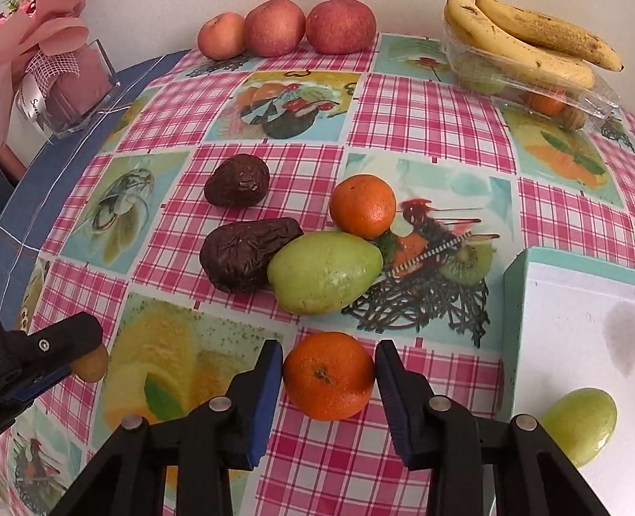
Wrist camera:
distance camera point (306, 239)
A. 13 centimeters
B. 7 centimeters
A. 13 centimeters
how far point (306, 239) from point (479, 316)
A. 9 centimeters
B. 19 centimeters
A. 9 centimeters
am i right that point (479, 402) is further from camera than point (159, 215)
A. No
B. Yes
A. No
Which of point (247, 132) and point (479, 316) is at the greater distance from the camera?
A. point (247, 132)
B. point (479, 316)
A. point (247, 132)
